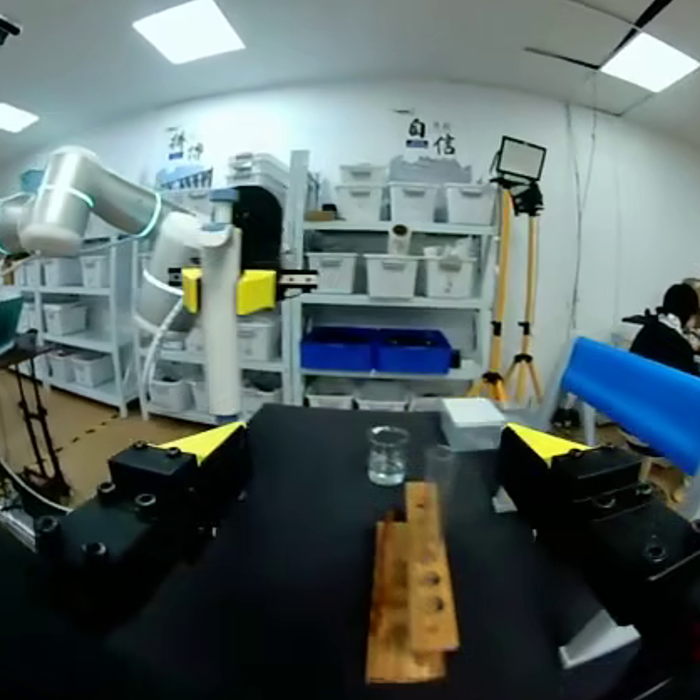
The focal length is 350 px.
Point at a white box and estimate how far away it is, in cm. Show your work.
Pixel: (391, 273)
Edge pixels: (367, 276), (416, 276)
Span in the image = 416 - 367 = 49 px
Physical span: about 25.8 cm
Depth = focal length * physical span / span in the image = 350 * 25.8 / 49 = 184.3 cm
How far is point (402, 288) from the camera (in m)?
1.90
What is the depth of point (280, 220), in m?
0.31
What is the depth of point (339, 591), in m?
0.29
